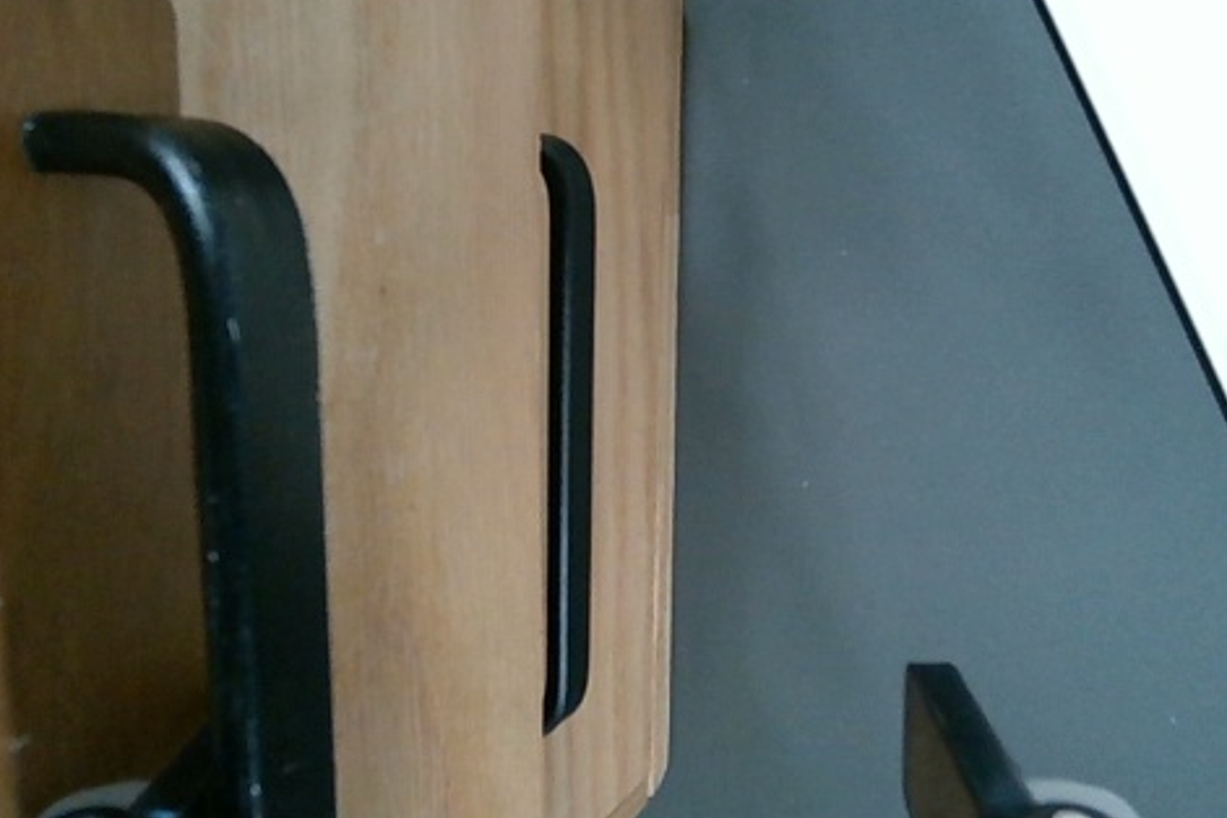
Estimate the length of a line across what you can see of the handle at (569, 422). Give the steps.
Real span ≈ 15.7 cm
Endpoints: (567, 141), (572, 712)
Span in the image = √((572 − 567)² + (712 − 141)²) = 571 px
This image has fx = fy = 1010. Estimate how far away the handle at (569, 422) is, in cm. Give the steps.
Depth = focal length × real span ÷ span in the image = 1010 × 15.7 ÷ 571 = 27.8 cm
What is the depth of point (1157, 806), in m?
0.34
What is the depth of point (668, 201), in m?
0.38
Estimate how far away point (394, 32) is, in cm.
19.0
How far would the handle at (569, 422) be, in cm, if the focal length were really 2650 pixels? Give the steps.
Depth = focal length × real span ÷ span in the image = 2650 × 15.7 ÷ 571 = 72.9 cm
